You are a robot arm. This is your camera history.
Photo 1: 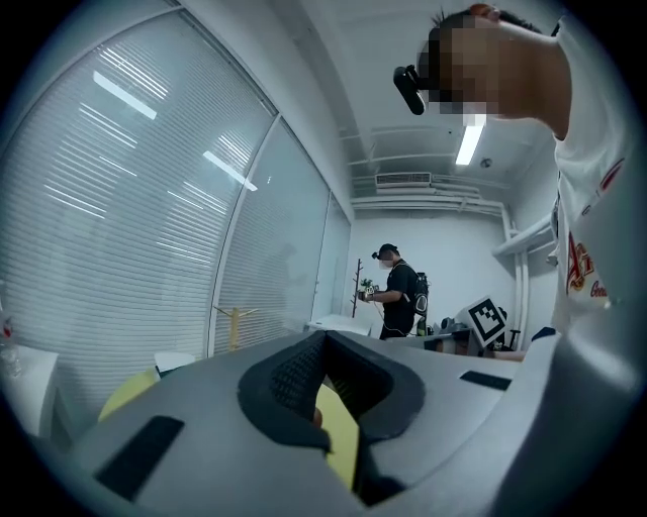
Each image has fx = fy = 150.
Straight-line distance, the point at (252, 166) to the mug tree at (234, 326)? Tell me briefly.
34.4 inches
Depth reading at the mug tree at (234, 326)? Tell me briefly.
I'd say 16.6 inches.
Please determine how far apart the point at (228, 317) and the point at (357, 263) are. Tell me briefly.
Best guess: 87.3 inches.
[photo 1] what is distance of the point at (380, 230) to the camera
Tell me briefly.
Close to 105.7 inches.
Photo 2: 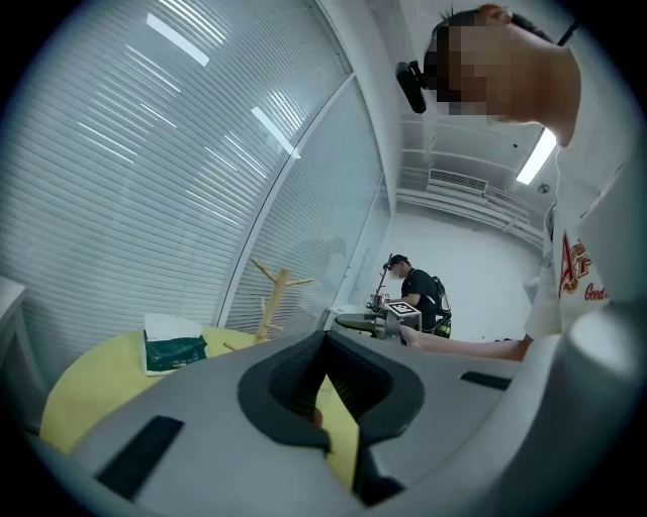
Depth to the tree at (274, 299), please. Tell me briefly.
12.1 inches, roughly.
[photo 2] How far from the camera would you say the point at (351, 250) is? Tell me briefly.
Its depth is about 56.1 inches.
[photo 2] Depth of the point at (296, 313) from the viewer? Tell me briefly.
The point at (296, 313) sits about 39.4 inches away.
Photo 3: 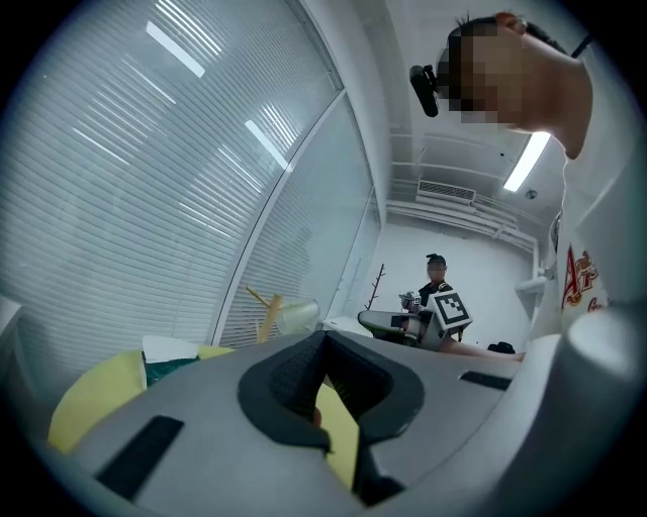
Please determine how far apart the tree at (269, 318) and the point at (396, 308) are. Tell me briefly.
They're about 93.6 inches apart.
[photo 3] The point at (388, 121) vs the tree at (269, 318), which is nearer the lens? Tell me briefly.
The tree at (269, 318) is nearer.
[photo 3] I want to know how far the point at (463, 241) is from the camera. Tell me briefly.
Approximately 82.0 inches.
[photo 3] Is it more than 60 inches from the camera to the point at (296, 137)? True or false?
False
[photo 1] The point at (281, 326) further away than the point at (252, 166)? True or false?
True
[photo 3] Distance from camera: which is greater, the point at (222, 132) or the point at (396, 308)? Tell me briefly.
I'd go with the point at (396, 308).
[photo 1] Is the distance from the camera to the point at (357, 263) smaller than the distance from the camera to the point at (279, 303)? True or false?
False
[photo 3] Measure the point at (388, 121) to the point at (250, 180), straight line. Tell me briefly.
About 90.6 inches apart.
